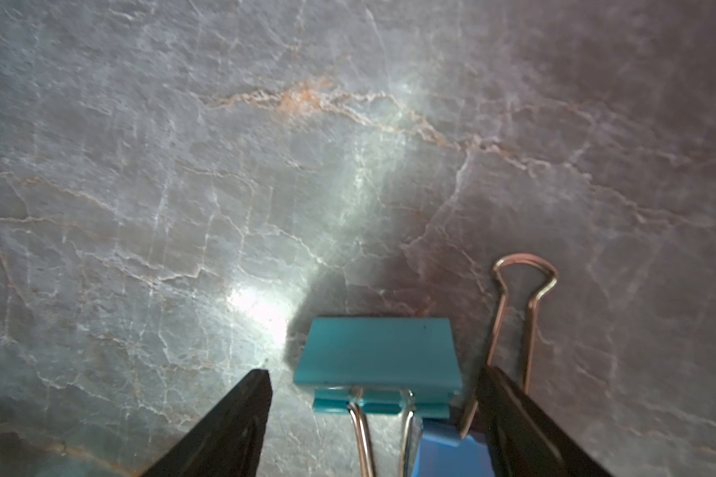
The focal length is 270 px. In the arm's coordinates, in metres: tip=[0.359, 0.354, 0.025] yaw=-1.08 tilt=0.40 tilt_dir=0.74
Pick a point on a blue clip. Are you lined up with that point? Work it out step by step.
Blue clip: pixel (441, 452)
Spot straight below the gripper: (371, 386)
Error right in the image ~ 0.027 m
Error up in the image ~ -0.027 m
Image right, in the arm's axes = (cos(yaw), sin(yaw)) = (cos(-1.08), sin(-1.08)) = (0.471, -0.882)
Image up, in the arm's axes = (-sin(yaw), cos(yaw)) = (0.882, 0.471)
Move = error right * image right + error up * image up = 0.027 * (0.471, -0.882) + (-0.027) * (0.882, 0.471) = (-0.011, -0.037) m
Goal = tip + move = (0.359, 0.354) + (-0.011, -0.037) = (0.348, 0.317) m
Length of the move = sqrt((-0.011)**2 + (-0.037)**2) = 0.039 m
Lined up (within 0.02 m)? 0.039 >= 0.02, so no
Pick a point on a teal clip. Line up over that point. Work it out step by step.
Teal clip: pixel (376, 354)
Spot straight below the gripper: (371, 386)
Error right in the image ~ 0.002 m
Error up in the image ~ 0.014 m
Image right, in the arm's axes = (cos(yaw), sin(yaw)) = (cos(-1.08), sin(-1.08)) = (0.471, -0.882)
Image up, in the arm's axes = (-sin(yaw), cos(yaw)) = (0.882, 0.471)
Move = error right * image right + error up * image up = 0.002 * (0.471, -0.882) + 0.014 * (0.882, 0.471) = (0.013, 0.005) m
Goal = tip + move = (0.359, 0.354) + (0.013, 0.005) = (0.372, 0.359) m
Length of the move = sqrt(0.013**2 + 0.005**2) = 0.014 m
Lined up before the move (within 0.02 m)? 0.014 < 0.02, so yes
